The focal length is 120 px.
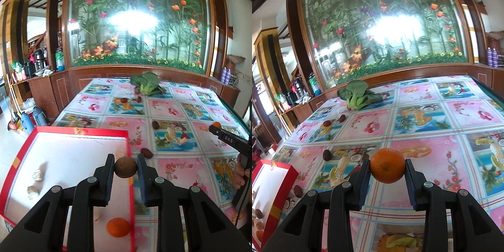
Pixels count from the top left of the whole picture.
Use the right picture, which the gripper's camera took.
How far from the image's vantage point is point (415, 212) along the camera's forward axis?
0.361 ft

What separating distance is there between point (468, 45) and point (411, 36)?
2.044ft

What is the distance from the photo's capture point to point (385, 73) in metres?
1.12

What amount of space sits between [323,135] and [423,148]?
289 mm

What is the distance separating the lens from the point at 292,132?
1.79 meters

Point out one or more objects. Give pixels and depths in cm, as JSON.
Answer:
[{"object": "table", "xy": [475, 116], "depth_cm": 21.0}]

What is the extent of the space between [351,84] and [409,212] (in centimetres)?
39.8

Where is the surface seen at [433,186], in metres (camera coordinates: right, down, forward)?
(0.039, 0.044, 0.072)

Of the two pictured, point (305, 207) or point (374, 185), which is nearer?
point (305, 207)

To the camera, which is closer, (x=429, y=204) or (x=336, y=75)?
(x=429, y=204)

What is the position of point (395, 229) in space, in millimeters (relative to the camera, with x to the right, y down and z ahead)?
(18, 120, 98)

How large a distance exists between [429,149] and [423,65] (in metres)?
1.11

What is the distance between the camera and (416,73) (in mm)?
1058

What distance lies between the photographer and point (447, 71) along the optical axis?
96.2cm

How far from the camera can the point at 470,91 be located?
31.1cm

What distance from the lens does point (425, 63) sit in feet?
3.40

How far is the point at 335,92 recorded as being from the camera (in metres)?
1.34

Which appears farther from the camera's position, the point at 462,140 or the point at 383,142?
the point at 383,142
